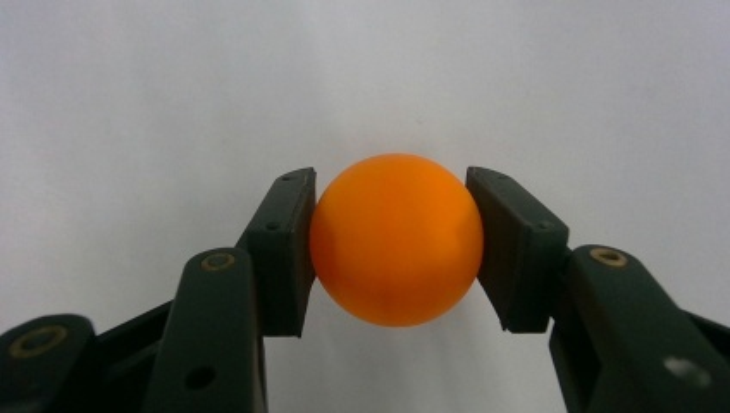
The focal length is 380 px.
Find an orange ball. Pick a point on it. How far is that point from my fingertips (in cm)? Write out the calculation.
Where the fingertips would meet: at (393, 228), depth ≈ 11.2 cm
Orange ball: at (396, 236), depth ≈ 8.4 cm
Forward = object depth - fingertip depth = 8.4 - 11.2 = -2.8 cm
Right of the fingertips ≈ -0.2 cm
Down from the fingertips ≈ 0.0 cm
Distance = √(forward² + right² + down²) = √((-2.8)² + (-0.2)² + 0.0²) = 2.8 cm
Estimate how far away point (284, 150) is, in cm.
13.7
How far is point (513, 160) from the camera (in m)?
0.14
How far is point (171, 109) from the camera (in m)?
0.14
